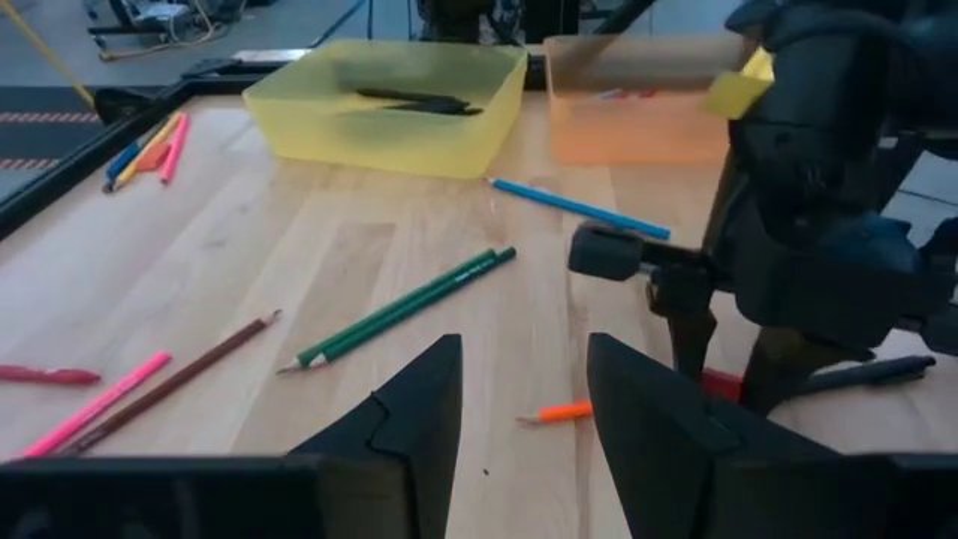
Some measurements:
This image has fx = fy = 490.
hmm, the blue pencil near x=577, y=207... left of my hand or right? right
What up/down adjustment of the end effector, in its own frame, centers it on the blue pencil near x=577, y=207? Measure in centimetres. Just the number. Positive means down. 3.2
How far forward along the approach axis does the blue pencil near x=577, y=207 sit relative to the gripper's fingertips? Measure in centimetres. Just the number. 31.0
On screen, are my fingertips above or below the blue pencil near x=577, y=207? below
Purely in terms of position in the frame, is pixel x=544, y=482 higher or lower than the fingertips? lower
